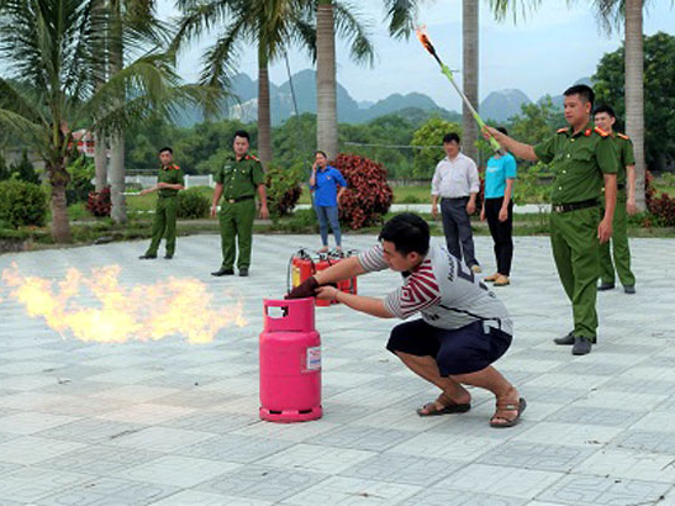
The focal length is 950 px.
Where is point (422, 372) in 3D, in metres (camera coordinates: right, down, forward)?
(0.49, 0.68, 5.40)

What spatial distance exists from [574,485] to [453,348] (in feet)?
3.91

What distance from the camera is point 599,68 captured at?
193 feet

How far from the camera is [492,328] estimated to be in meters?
5.18

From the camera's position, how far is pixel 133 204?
4396 centimetres

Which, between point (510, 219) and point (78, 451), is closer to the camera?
point (78, 451)

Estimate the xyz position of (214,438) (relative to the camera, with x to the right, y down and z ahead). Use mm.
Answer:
(-654, 984, 5022)

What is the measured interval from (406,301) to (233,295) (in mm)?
6286

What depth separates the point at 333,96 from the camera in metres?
21.5

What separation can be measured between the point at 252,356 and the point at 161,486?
3.17 metres

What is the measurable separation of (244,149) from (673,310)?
6.11 meters

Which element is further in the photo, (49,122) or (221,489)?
(49,122)

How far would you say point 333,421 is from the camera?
5356 mm

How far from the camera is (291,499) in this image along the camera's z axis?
4.00m

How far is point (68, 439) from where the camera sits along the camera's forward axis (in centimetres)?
507

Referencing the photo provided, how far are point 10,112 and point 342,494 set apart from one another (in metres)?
15.4

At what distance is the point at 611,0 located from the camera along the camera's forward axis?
829 inches

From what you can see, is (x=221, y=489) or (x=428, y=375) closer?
(x=221, y=489)

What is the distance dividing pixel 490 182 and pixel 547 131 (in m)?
18.3

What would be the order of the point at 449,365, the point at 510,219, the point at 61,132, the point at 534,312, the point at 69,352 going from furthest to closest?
the point at 61,132, the point at 510,219, the point at 534,312, the point at 69,352, the point at 449,365

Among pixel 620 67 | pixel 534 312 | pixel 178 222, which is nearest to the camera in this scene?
pixel 534 312

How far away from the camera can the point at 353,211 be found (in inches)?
865

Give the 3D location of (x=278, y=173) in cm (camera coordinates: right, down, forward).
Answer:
(-150, -202, 2406)
